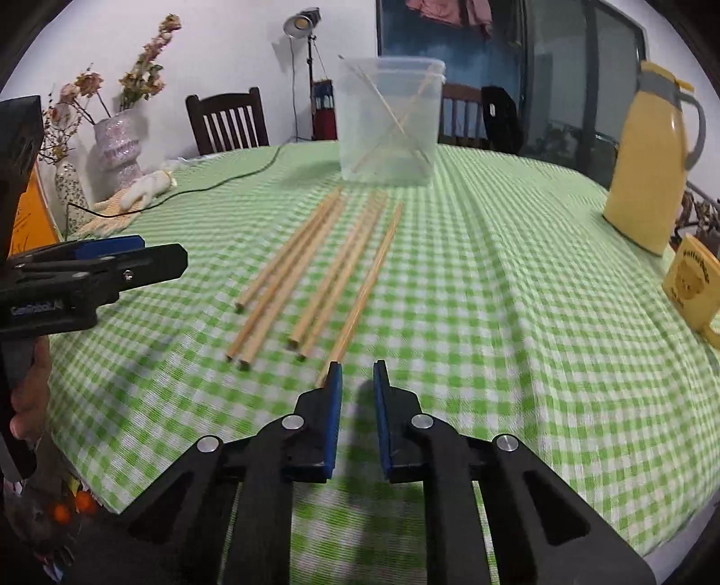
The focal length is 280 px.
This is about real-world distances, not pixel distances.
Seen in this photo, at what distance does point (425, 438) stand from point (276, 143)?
1.796 meters

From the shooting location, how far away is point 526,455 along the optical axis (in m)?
0.057

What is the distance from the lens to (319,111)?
1420mm

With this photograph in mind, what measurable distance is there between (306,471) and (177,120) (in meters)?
1.161

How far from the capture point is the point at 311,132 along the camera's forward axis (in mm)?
1610

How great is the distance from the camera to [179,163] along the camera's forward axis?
1.909 feet

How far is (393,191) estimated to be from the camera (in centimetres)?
32.0

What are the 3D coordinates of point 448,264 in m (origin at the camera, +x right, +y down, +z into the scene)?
(0.068, -0.025, 0.200)

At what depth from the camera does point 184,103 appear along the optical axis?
0.706 m

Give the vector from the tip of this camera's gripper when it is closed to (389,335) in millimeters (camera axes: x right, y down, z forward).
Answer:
(16, -16, 20)

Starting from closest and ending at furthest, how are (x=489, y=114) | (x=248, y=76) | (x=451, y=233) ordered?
(x=451, y=233), (x=489, y=114), (x=248, y=76)

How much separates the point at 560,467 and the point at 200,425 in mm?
166

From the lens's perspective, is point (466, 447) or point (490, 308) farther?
point (490, 308)

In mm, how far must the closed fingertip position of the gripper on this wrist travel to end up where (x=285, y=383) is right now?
37

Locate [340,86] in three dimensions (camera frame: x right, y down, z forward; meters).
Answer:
(-0.022, -0.266, 0.274)

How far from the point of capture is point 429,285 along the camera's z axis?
18.2 centimetres

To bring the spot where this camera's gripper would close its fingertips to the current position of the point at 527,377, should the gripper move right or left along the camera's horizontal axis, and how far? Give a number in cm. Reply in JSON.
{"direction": "right", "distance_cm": 8.4}

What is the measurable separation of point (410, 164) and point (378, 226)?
0.468 feet

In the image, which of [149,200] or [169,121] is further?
[169,121]

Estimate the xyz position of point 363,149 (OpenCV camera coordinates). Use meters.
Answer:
(0.008, -0.196, 0.329)

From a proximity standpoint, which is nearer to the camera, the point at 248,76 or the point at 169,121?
the point at 169,121

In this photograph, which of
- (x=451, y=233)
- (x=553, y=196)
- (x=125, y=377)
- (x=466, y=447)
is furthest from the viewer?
(x=553, y=196)

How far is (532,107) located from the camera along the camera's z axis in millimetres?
1446

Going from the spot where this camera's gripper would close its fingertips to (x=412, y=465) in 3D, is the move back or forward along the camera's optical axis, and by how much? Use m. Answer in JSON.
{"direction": "back", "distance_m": 0.066}

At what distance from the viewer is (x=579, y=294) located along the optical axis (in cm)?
17.0

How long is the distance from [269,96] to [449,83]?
105.0cm

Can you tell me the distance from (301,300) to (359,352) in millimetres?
56
